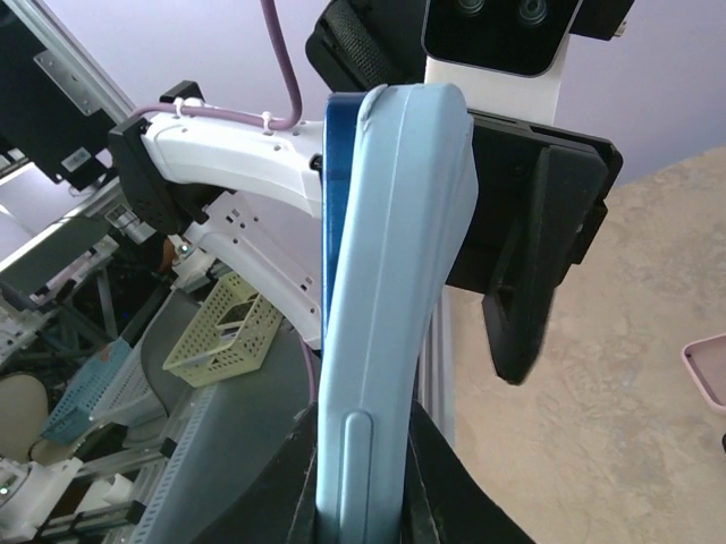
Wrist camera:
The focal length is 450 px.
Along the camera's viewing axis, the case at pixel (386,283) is 55 millimeters out.
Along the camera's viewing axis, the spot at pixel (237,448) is 702 millimeters out.
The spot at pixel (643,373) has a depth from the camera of 425 millimeters.
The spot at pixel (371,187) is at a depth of 56 millimeters.
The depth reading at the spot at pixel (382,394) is 56 millimeters.
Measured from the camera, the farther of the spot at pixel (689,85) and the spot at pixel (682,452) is the spot at pixel (689,85).
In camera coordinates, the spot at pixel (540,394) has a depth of 472 millimeters.
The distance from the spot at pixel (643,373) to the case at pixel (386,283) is 467 millimeters.
